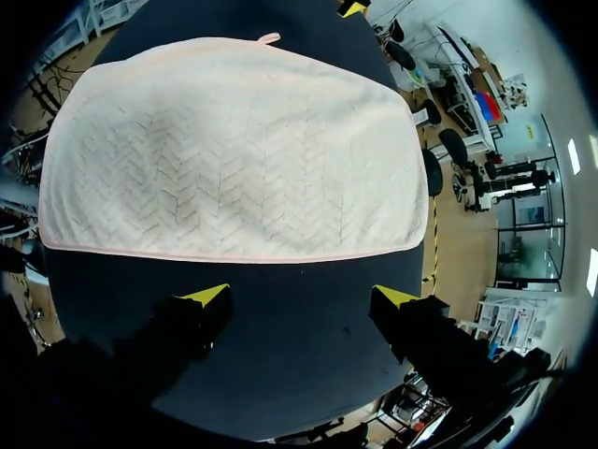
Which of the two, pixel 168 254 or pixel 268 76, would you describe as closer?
pixel 168 254

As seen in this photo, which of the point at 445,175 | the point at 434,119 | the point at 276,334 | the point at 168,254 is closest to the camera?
the point at 168,254

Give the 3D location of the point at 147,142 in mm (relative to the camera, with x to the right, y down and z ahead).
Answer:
(-191, -98, 168)

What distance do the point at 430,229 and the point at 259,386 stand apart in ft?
5.87

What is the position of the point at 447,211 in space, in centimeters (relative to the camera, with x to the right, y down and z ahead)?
(150.9, -11.5, 167.3)

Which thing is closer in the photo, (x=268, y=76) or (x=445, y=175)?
(x=268, y=76)

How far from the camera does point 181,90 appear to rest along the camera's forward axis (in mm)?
183

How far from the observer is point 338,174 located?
259mm

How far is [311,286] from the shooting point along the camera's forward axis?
9.62 inches

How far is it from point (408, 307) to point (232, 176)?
0.21 meters

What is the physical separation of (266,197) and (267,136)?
7.9 cm

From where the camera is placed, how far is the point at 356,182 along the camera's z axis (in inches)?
10.63

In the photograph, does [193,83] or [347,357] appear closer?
[193,83]

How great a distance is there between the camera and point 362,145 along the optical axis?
0.914 feet

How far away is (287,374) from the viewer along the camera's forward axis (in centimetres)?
22.3

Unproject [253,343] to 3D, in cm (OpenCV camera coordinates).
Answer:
(-6.4, 15.4, 21.1)

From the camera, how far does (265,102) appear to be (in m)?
0.23

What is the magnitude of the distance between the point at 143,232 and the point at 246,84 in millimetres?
229

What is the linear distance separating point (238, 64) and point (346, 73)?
0.19 metres

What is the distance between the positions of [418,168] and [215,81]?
1.254 ft

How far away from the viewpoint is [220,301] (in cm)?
9.0

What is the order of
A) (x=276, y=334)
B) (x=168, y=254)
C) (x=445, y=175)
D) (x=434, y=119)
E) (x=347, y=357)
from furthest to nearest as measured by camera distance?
(x=445, y=175)
(x=434, y=119)
(x=347, y=357)
(x=276, y=334)
(x=168, y=254)

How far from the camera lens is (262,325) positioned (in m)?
0.22
